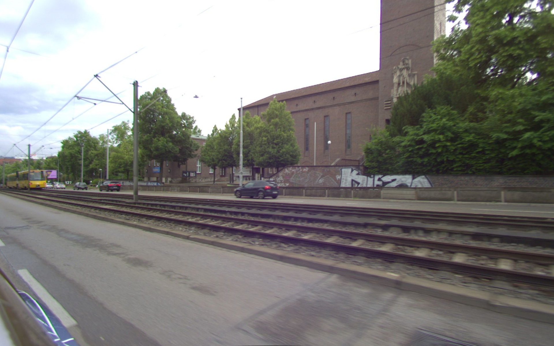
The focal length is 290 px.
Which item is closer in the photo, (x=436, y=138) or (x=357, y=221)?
(x=357, y=221)

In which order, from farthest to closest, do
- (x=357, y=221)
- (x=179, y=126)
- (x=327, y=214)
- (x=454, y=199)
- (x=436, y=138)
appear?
(x=179, y=126) → (x=436, y=138) → (x=454, y=199) → (x=327, y=214) → (x=357, y=221)

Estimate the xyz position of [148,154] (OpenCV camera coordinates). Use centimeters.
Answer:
(-1960, -271, 4535)

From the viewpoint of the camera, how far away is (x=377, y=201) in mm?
19102

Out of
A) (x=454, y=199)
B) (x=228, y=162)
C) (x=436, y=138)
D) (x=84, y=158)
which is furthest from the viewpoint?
(x=84, y=158)

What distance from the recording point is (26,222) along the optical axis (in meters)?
12.6

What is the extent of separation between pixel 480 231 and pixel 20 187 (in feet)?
244

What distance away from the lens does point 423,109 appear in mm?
20029

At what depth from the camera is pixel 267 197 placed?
70.9 ft

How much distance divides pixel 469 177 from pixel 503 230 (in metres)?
12.3

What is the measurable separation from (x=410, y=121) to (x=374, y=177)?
4.66m

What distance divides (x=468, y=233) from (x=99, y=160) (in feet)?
269

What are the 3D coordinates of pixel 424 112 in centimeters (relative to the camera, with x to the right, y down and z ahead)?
(1069, -405, 2032)

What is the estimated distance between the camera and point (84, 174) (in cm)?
7670

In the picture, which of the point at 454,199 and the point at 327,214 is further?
the point at 454,199

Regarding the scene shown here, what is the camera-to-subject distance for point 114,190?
43.2 metres

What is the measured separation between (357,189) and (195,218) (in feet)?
42.1

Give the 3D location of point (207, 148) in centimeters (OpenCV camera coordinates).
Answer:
(-1085, -389, 4783)

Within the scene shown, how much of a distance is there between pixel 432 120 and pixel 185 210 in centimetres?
1675

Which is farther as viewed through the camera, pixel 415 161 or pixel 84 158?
pixel 84 158

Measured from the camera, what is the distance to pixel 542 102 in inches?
619

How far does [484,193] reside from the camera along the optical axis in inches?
613

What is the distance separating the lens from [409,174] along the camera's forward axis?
20531 millimetres
